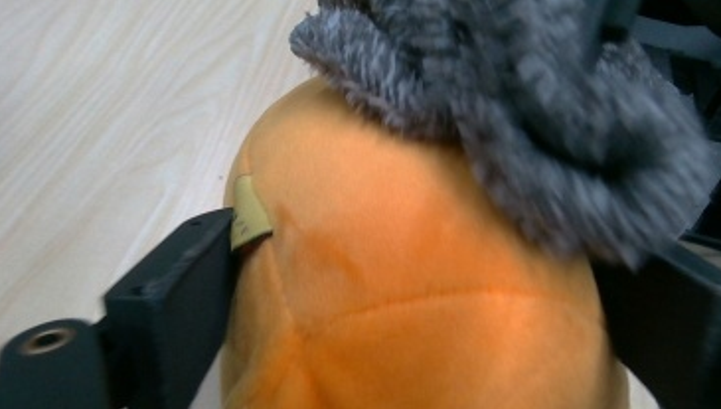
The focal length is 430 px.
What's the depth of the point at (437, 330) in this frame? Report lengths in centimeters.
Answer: approx. 6.5 centimeters
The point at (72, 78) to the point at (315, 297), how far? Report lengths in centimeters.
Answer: approx. 26.9 centimeters
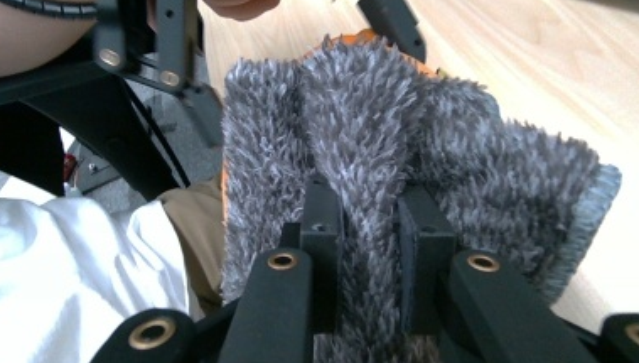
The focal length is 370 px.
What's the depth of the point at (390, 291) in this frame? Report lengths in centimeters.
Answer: approx. 8.4 centimeters
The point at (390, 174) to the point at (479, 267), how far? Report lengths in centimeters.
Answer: approx. 2.8 centimeters
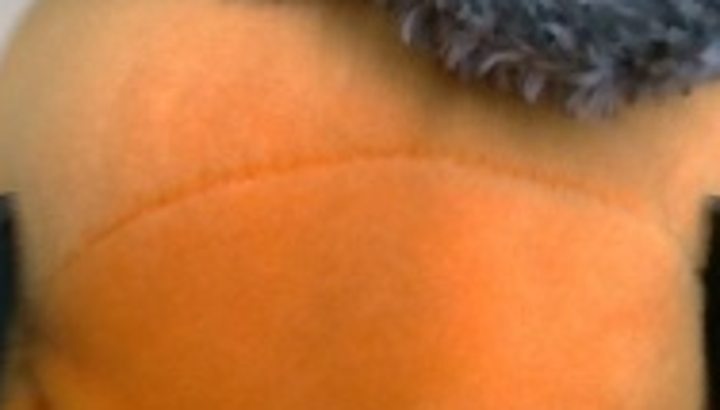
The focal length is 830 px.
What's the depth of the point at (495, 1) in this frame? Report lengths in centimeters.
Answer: approx. 7.6 centimeters
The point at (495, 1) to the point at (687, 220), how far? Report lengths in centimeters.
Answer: approx. 3.5 centimeters
